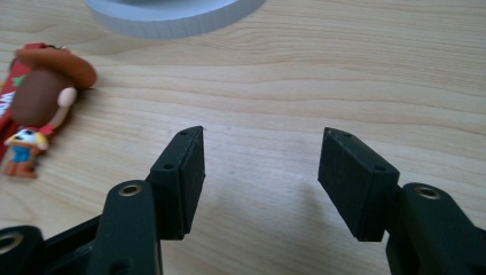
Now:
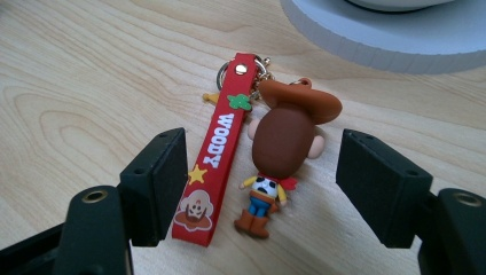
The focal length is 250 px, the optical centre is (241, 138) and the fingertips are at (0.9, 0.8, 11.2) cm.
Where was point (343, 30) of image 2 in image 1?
[118, 13]
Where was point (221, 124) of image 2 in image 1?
[3, 100]
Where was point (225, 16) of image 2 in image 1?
[35, 21]
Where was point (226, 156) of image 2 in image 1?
out of view
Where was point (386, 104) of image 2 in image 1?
[156, 62]
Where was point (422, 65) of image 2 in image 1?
[180, 29]
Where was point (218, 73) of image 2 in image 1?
[10, 64]
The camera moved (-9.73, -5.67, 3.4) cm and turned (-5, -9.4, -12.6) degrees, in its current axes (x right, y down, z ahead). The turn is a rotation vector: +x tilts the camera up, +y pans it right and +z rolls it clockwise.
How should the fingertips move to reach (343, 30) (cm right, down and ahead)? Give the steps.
In image 1: (118, 13)
Lens distortion: small
Corrected for the turn = (118, 13) rotated by (5, 9.4, 12.6) degrees = (192, -27)
Disparity in x = 192 - 343 = -151 px
Pixels from centre = 192 - 241 = -49 px
Depth = (focal length * move right - pixels from centre * move ahead) / disparity = (250 * (-9.73) - (-49) * 3.4) / (-151) = (-2432.5 - (-166.6)) / (-151) = -2265.9 / (-151) = 15.0 cm
Right of the camera = (x - centre x) * depth / focal length = (343 - 241) * 15.0 / 250 = 6.1 cm
Down from the camera = (y - centre y) * depth / focal length = (30 - 138) * 15.0 / 250 = -6.5 cm
Offset = (right, down, depth) - fingertips = (6.1, -6.5, 15.0) - (0.9, 0.8, 11.2) = (5.2, -7.3, 3.8) cm
Would the fingertips close on that exact spot? no
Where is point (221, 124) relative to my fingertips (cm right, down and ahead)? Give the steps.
In image 1: (3, 100)
Lens distortion: small
Corrected for the turn = (3, 100) rotated by (5, 9.4, 12.6) degrees = (81, 42)
Disparity in x = 81 - 221 = -140 px
Pixels from centre = 81 - 241 = -160 px
Depth = (focal length * move right - pixels from centre * move ahead) / disparity = (250 * (-9.73) - (-160) * 3.4) / (-140) = (-2432.5 - (-544)) / (-140) = -1888.5 / (-140) = 13.5 cm
Right of the camera = (x - centre x) * depth / focal length = (221 - 241) * 13.5 / 250 = -1.1 cm
Down from the camera = (y - centre y) * depth / focal length = (124 - 138) * 13.5 / 250 = -0.8 cm
Offset = (right, down, depth) - fingertips = (-1.1, -0.8, 13.5) - (0.9, 0.8, 11.2) = (-2.0, -1.6, 2.3) cm
Would the fingertips close on that exact spot? no
